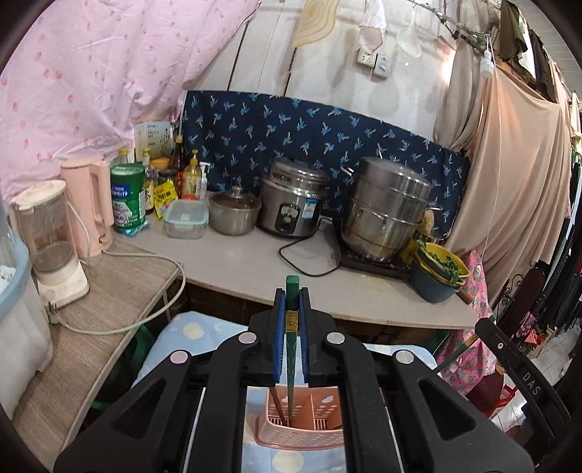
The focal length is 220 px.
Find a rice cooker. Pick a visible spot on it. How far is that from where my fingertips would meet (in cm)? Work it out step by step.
Where the fingertips would meet: pixel (291, 294), depth ≈ 13.1 cm
Rice cooker: pixel (294, 187), depth ≈ 73.2 cm
Ahead = object depth - fingertip depth = 73.2 - 13.1 = 60.1 cm
Right of the fingertips ≈ 0.8 cm
Down from the fingertips ≈ -19.4 cm
Total distance = sqrt(ahead^2 + right^2 + down^2) = sqrt(60.1^2 + 0.8^2 + (-19.4)^2) = 63.2 cm
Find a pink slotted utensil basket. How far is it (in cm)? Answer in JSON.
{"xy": [322, 401], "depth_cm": 25.7}
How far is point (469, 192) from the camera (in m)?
0.81
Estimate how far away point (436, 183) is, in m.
0.90
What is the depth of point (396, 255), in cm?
74.7
